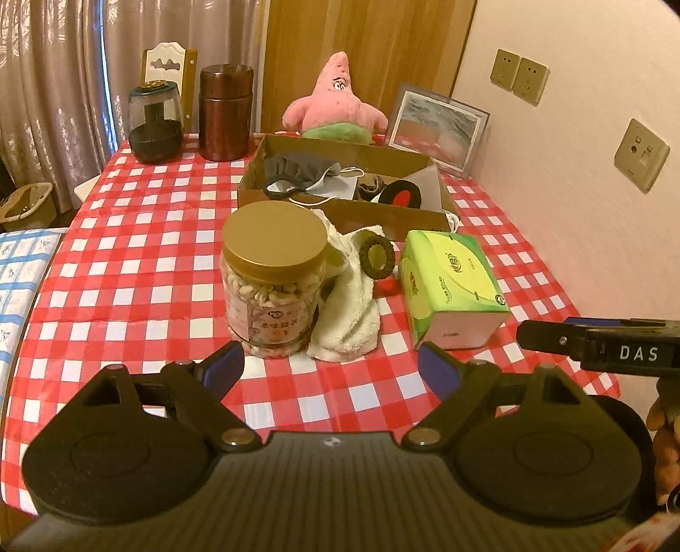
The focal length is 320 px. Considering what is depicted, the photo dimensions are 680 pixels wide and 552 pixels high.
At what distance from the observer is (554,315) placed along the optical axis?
41.9 centimetres

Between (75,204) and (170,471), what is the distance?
2.203m

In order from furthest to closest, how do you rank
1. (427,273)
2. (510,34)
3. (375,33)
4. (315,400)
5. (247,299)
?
1. (375,33)
2. (510,34)
3. (427,273)
4. (315,400)
5. (247,299)

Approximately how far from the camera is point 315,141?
0.585 metres

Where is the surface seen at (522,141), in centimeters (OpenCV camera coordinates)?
(40.2, -26.8, 53.6)

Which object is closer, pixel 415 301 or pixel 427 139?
pixel 415 301

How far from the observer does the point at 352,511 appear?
0.040 metres

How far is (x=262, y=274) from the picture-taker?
0.810 feet

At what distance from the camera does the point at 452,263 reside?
0.342 meters

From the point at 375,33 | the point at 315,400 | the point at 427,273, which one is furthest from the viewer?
the point at 375,33

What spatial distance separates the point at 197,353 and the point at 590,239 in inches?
24.17

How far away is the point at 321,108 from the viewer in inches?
23.31

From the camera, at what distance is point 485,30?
0.548 metres

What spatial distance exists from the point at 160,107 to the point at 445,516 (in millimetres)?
698

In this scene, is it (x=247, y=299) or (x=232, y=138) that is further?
(x=232, y=138)

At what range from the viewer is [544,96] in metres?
0.451

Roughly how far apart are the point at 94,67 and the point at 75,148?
0.511m

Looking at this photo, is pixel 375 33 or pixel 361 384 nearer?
pixel 361 384

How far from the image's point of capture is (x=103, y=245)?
39.4cm

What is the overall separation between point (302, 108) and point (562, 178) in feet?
1.763

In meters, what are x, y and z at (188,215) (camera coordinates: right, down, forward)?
(-0.230, -0.086, 0.472)

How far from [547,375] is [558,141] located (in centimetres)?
58.6

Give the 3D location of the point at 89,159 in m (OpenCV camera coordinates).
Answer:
(-1.383, -0.626, 1.337)
